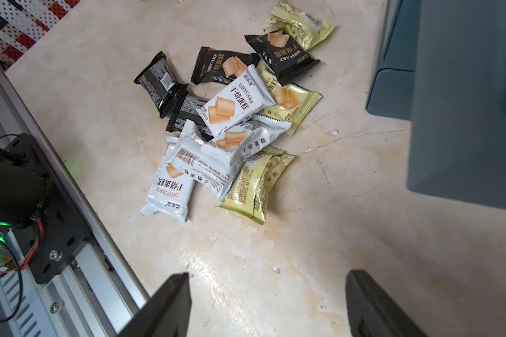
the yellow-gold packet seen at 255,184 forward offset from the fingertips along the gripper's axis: 13 cm
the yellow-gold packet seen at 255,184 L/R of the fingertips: Left
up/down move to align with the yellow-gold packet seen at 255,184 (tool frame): 4 cm down
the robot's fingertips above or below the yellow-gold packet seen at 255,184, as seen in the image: Below
